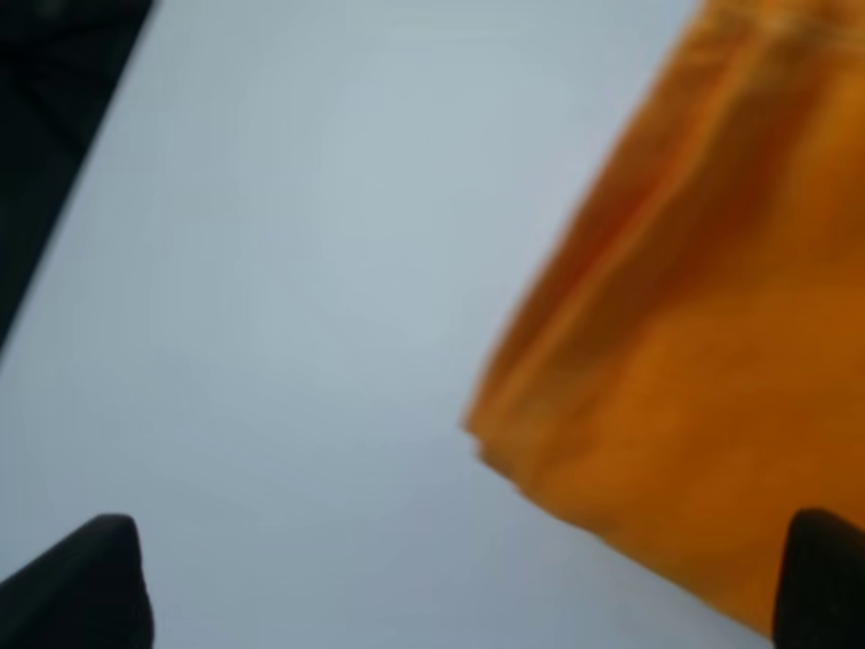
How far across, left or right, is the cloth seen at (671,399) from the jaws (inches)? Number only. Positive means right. 3.2
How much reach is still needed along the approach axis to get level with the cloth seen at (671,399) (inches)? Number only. 5.8
